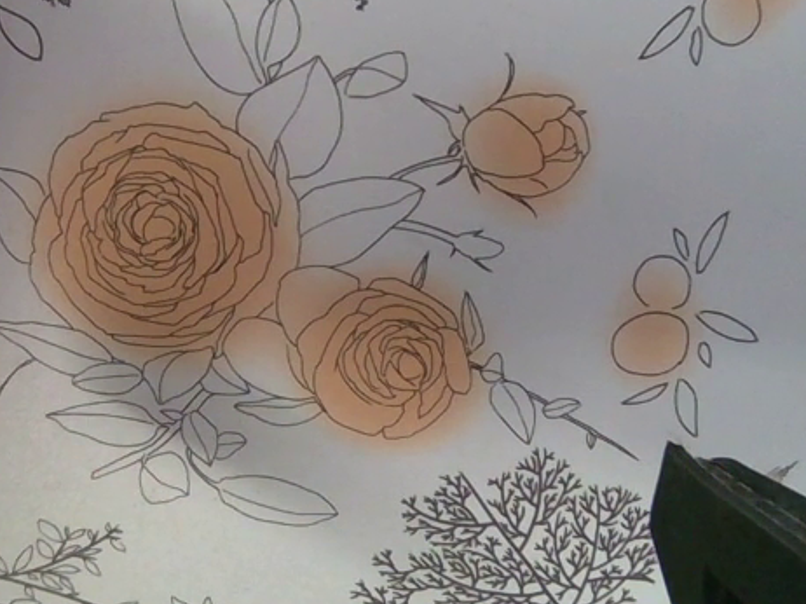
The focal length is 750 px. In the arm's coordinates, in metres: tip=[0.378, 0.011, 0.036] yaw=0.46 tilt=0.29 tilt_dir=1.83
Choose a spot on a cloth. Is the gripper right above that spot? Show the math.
Cloth: pixel (302, 542)
Spot straight below the gripper: (319, 422)
Gap right in the picture ≈ -0.003 m
Gap up in the picture ≈ -0.022 m
Picture right, in the arm's axes = (cos(yaw), sin(yaw)) = (cos(0.46), sin(0.46)) = (0.896, 0.444)
Picture up, in the arm's axes = (-sin(yaw), cos(yaw)) = (-0.444, 0.896)
Move = gap right × picture right + gap up × picture up = -0.003 × (0.896, 0.444) + (-0.022) × (-0.444, 0.896) = (0.007, -0.021) m
Goal = tip + move = (0.378, 0.011) + (0.007, -0.021) = (0.385, -0.010) m
Distance to move = √(0.007² + (-0.021)²) = 0.022 m
Lined up (within 0.02 m)? 0.022 ≥ 0.02, so no
